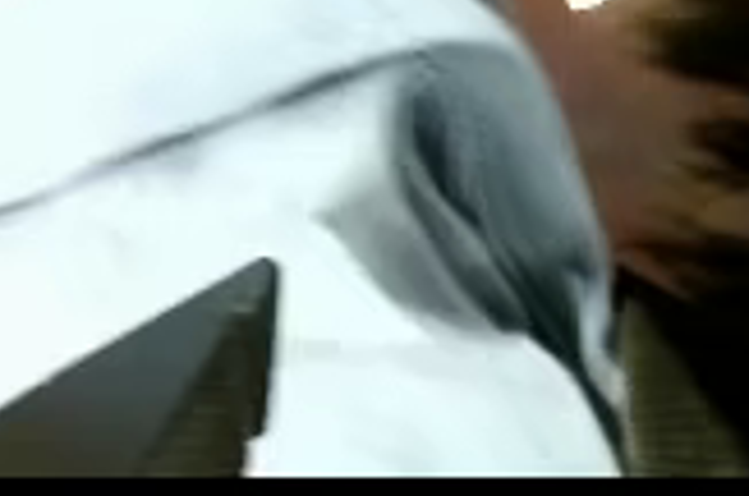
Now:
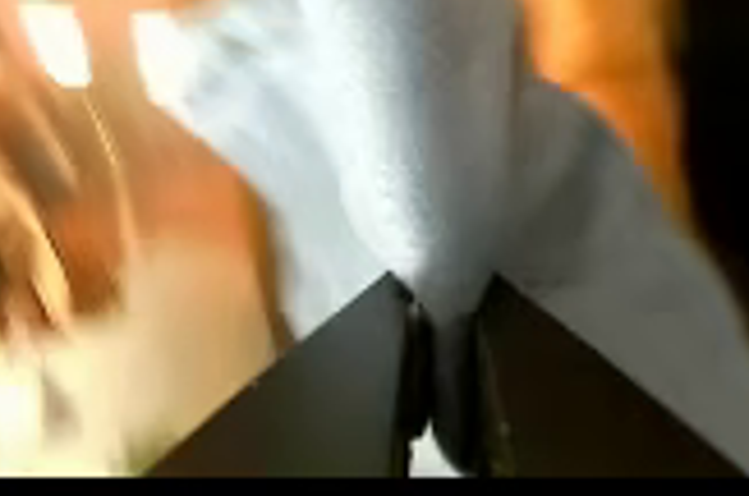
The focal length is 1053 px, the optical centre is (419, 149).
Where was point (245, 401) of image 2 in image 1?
on the gripper
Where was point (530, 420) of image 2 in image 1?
on the gripper
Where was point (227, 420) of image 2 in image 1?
on the gripper
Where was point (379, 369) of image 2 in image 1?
on the gripper
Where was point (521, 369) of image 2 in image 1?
on the gripper
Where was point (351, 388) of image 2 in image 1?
on the gripper
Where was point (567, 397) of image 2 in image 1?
on the gripper
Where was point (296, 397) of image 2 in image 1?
on the gripper
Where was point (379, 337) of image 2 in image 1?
on the gripper
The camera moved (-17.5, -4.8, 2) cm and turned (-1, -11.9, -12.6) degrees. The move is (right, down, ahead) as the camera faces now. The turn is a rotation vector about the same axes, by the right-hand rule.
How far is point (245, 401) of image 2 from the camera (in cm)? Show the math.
In image 1: it moves with the camera, so can't triangulate
Depth: about 11.4 cm
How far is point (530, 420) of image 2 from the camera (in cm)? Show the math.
In image 1: it moves with the camera, so can't triangulate
Depth: about 11.0 cm
